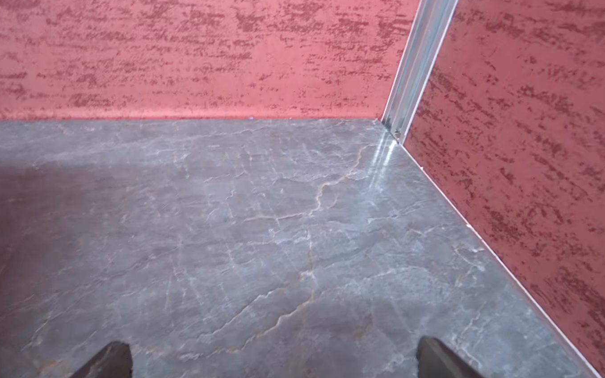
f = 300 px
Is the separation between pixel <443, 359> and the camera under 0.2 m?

Yep.

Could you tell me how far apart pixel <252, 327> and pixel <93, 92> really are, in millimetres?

371 mm.

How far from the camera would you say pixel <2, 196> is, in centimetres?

25.4 cm.

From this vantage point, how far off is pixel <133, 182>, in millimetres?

296 mm.

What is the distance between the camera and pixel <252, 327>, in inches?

8.3 in.

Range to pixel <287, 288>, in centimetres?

23.9 cm.

